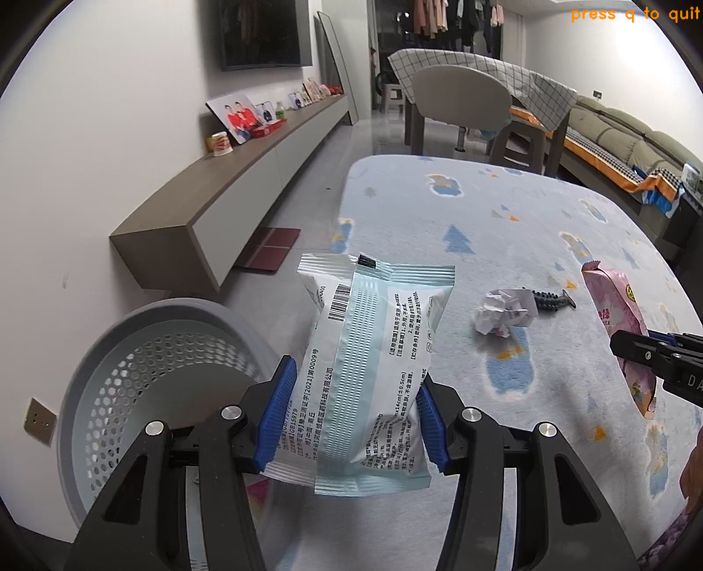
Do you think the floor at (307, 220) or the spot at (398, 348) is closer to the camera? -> spot at (398, 348)
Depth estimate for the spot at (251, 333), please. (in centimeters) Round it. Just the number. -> 19
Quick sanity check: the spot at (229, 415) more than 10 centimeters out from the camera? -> No.
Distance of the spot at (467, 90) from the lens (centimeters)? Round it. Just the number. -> 64
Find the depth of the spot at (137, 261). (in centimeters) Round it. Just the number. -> 54
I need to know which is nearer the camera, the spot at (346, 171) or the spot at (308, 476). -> spot at (308, 476)
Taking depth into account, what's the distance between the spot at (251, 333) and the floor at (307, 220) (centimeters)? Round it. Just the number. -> 102
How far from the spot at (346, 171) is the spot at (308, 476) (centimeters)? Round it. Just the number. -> 169
